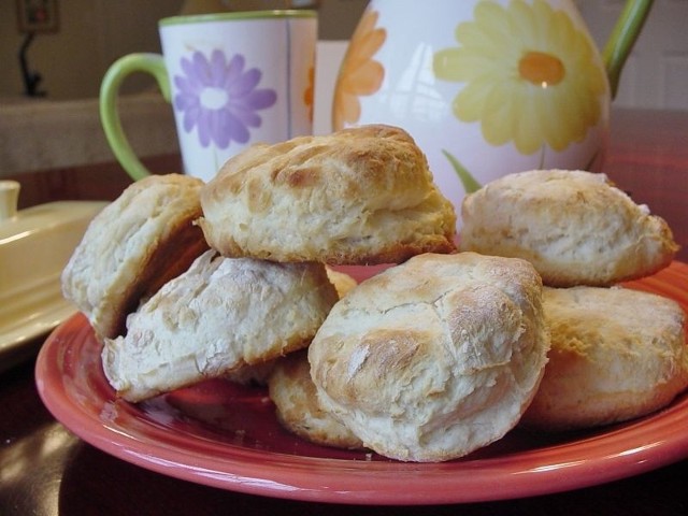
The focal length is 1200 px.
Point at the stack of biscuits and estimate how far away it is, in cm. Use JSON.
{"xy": [381, 327], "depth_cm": 35.3}
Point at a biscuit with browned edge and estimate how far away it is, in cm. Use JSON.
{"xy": [330, 200], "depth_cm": 36.8}
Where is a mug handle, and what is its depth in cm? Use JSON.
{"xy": [113, 113], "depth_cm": 59.4}
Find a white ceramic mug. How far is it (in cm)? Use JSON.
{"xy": [223, 85], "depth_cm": 55.7}
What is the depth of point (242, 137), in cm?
56.5
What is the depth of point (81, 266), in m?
0.418
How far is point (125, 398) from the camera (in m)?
0.387
